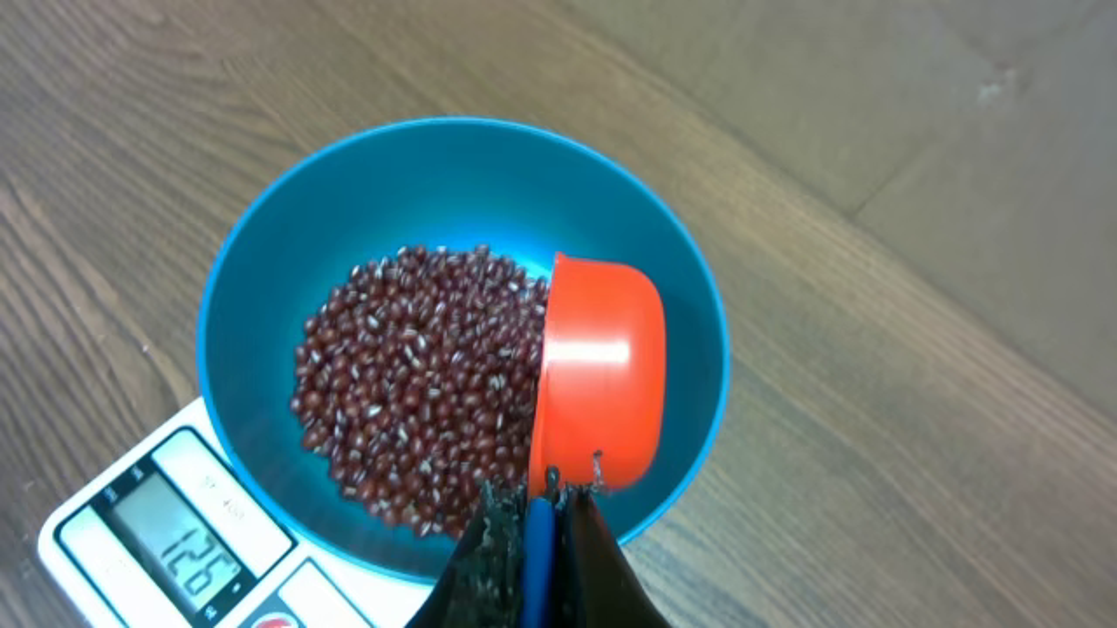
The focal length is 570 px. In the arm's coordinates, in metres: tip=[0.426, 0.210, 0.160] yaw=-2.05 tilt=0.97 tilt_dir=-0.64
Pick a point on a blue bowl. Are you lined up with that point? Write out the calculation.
Blue bowl: at (456, 182)
Spot straight below the gripper: (466, 590)
Error right in the image ≈ -0.024 m
Error up in the image ≈ 0.150 m
Image right, in the arm's axes = (cos(yaw), sin(yaw)) = (cos(-2.05), sin(-2.05)) = (-0.461, -0.887)
Image up, in the arm's axes = (-sin(yaw), cos(yaw)) = (0.887, -0.461)
Move = error right × image right + error up × image up = -0.024 × (-0.461, -0.887) + 0.150 × (0.887, -0.461) = (0.144, -0.048) m
Target = tip + move = (0.426, 0.210) + (0.144, -0.048) = (0.570, 0.162) m
Distance to move = √(0.144² + (-0.048)²) = 0.152 m
Lined up (within 0.02 m)? 0.152 ≥ 0.02, so no
